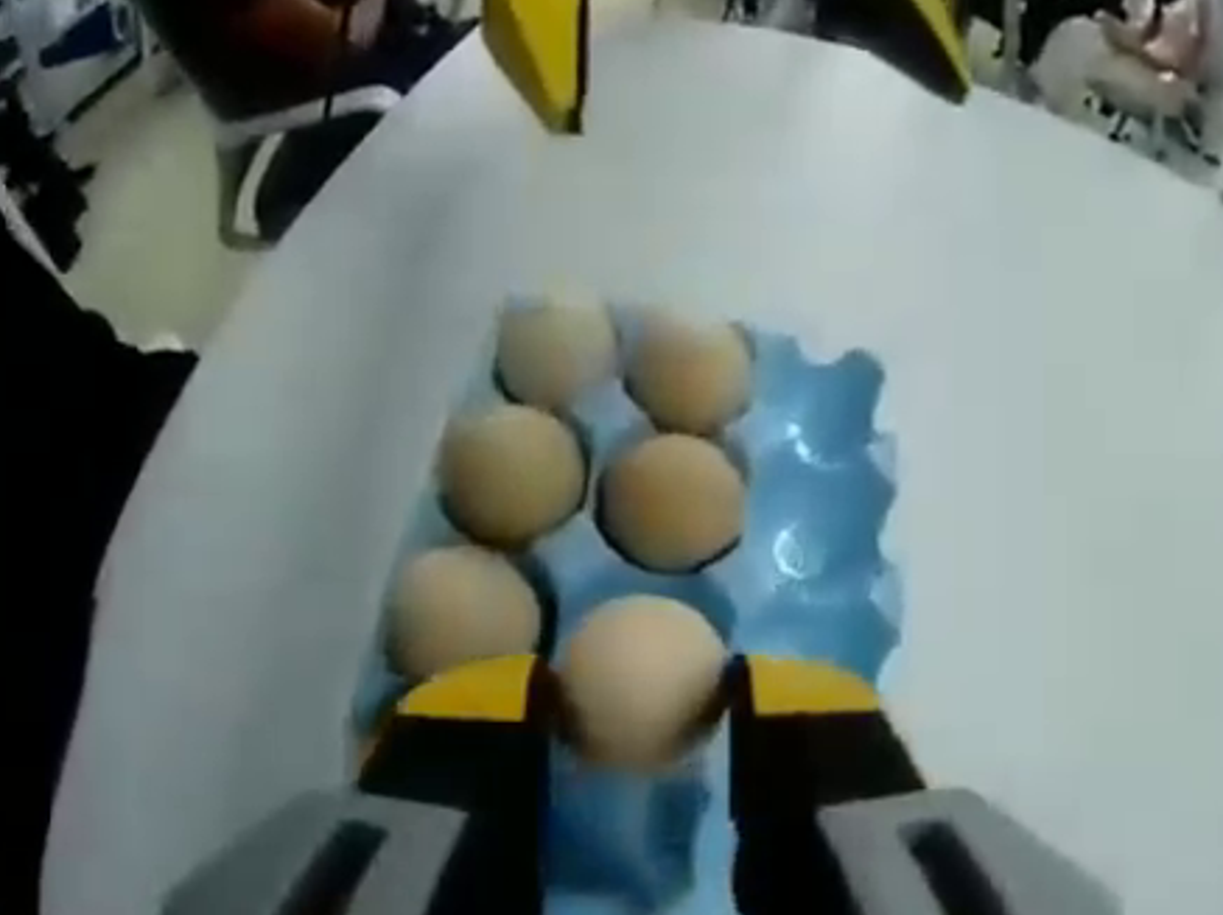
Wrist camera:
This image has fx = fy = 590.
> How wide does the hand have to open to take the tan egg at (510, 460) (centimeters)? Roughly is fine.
4 centimeters
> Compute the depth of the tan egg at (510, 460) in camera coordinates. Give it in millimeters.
151 millimeters
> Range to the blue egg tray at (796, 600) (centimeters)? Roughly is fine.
15 centimeters
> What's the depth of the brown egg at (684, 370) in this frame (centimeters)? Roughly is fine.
18 centimeters
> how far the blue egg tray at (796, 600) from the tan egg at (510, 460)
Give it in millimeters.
88 millimeters
